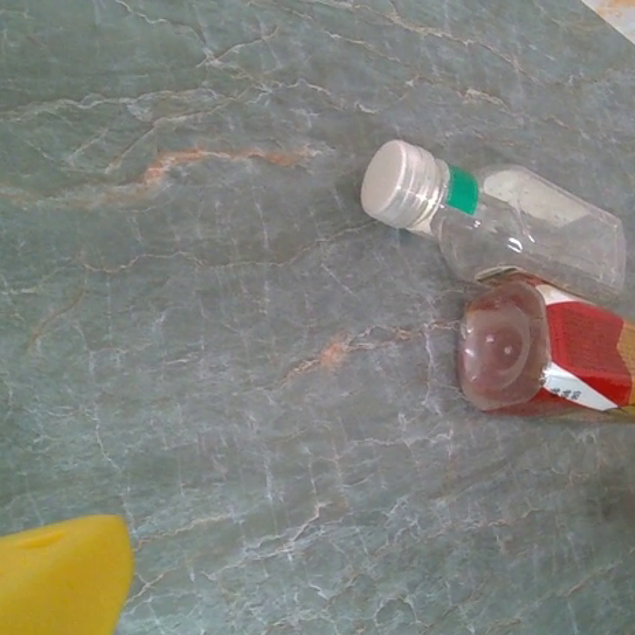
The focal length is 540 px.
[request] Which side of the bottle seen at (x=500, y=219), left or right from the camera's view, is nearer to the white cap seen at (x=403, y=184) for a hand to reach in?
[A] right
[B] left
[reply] [B] left
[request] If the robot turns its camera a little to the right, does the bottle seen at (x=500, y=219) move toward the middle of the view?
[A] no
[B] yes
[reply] [B] yes
